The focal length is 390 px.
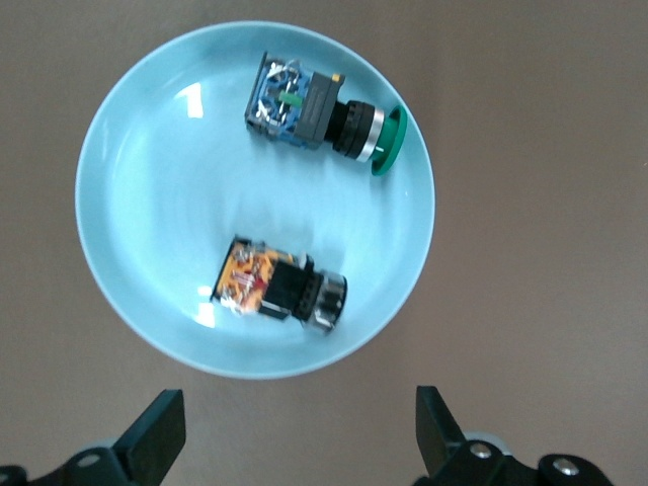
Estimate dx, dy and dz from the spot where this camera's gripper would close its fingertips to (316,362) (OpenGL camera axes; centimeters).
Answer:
(0.4, -0.5, -6.5)

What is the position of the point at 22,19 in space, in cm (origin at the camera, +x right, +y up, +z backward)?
(-14.5, 10.8, -18.6)

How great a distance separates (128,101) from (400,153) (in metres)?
0.144

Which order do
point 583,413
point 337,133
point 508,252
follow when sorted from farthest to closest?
1. point 583,413
2. point 508,252
3. point 337,133

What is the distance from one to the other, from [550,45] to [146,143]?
24.7 cm

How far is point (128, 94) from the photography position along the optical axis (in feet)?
0.615

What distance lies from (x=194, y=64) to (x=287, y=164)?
68mm

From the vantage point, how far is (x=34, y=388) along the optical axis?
0.698 feet

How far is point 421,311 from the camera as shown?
25.3 centimetres

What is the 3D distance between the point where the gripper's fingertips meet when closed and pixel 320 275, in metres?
0.070

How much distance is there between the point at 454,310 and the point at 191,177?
181 mm

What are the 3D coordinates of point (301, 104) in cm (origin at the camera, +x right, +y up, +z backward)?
(-1.3, 7.1, -19.4)

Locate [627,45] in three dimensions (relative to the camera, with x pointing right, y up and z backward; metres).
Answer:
(0.194, 0.131, -0.252)

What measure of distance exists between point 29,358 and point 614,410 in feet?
1.302

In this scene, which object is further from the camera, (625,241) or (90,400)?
(625,241)

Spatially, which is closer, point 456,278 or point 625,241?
point 456,278

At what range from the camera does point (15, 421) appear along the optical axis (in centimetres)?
21.3

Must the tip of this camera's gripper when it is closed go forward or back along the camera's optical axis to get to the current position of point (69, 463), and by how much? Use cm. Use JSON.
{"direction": "back", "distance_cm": 6.1}

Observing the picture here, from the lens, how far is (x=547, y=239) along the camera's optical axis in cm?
26.3

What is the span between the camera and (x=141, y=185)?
0.206 metres

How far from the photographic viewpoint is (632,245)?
10.95 inches

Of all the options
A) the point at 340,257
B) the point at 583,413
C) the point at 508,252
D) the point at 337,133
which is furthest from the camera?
the point at 583,413

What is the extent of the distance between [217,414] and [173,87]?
187mm

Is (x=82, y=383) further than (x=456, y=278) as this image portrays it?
No

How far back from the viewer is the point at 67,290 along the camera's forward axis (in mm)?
208

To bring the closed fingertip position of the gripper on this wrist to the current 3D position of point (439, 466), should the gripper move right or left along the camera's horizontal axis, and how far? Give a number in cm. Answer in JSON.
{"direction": "right", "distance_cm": 4.3}

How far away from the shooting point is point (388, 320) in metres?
0.230
